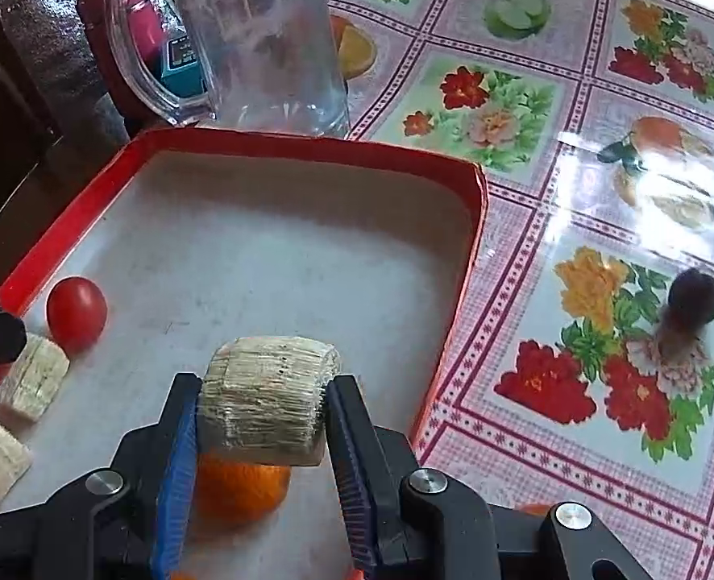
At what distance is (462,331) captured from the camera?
203mm

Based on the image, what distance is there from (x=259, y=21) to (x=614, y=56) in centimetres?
24.4

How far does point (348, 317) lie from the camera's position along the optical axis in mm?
209

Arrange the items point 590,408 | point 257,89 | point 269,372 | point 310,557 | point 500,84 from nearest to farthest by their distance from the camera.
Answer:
1. point 269,372
2. point 310,557
3. point 590,408
4. point 257,89
5. point 500,84

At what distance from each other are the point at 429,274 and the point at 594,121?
0.523 ft

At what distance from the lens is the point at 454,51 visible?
12.60 inches

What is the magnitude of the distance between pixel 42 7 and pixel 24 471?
0.593 meters

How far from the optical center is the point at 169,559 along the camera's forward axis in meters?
0.069

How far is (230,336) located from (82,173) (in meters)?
0.275

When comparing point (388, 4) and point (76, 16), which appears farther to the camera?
point (76, 16)

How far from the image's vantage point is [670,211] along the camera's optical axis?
22.7 cm

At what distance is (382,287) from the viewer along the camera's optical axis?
21.6cm

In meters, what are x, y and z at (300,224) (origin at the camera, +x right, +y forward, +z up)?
(-0.028, 0.245, 0.033)

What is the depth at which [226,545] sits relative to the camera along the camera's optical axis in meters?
0.153

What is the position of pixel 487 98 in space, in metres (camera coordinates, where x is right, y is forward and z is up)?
(0.088, 0.297, 0.120)

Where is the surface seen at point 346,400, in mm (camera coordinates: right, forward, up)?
(-2, 108, -24)

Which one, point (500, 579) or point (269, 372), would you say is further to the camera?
point (269, 372)

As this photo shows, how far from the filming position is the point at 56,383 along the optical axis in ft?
0.617

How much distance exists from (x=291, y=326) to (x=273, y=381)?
0.103m

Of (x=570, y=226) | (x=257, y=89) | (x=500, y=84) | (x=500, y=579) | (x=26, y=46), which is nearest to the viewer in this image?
(x=500, y=579)

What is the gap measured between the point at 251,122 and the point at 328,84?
0.049m

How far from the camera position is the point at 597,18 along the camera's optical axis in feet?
0.987

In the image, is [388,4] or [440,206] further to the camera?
[388,4]
